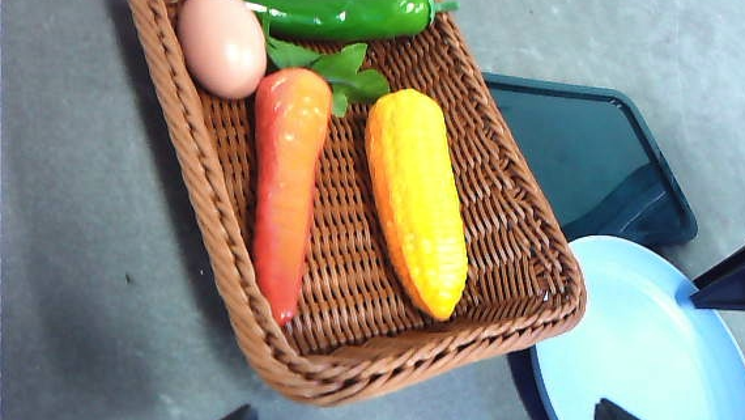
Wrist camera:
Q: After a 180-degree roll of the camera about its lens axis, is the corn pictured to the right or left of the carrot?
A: left
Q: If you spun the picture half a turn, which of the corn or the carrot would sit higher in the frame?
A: the corn
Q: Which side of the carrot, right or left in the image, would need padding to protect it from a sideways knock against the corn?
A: right
